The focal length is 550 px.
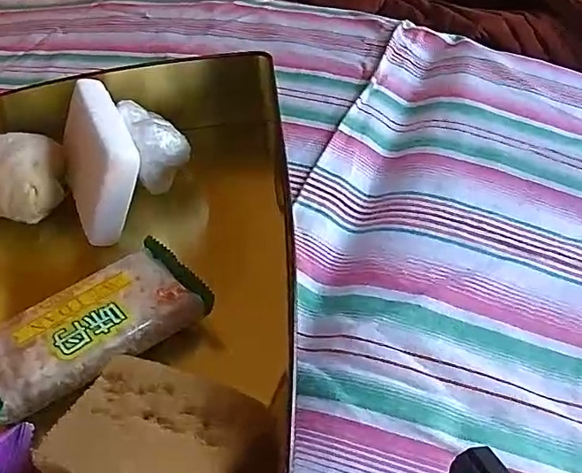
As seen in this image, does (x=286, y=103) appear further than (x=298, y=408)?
Yes

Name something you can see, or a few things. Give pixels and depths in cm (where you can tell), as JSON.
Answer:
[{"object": "shiny gold metal tray", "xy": [274, 166]}, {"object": "striped-cloth bench", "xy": [489, 378], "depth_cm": 21.5}, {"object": "green-edged snack bar", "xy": [91, 343], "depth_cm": 20.4}]

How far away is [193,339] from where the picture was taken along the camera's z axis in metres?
0.237

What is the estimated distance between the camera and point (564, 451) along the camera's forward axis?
0.626 feet

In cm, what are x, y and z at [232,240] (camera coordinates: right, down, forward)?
(-3.0, 0.2, 27.7)

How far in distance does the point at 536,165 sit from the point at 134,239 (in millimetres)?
244

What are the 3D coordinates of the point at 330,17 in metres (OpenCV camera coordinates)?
(0.040, -0.200, 0.469)

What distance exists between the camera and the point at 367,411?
207 mm

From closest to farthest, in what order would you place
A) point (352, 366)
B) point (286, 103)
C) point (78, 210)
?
point (352, 366) → point (78, 210) → point (286, 103)

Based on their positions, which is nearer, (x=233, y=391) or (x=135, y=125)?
(x=233, y=391)

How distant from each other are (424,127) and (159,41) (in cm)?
25.3

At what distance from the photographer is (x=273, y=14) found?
47.9cm

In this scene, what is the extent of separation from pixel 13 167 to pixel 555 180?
320mm

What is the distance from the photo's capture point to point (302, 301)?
25.5cm

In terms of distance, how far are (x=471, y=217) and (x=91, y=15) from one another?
0.462 m

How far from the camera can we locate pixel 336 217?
293 mm

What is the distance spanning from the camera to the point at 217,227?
0.285 m

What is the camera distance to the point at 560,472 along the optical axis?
0.604ft
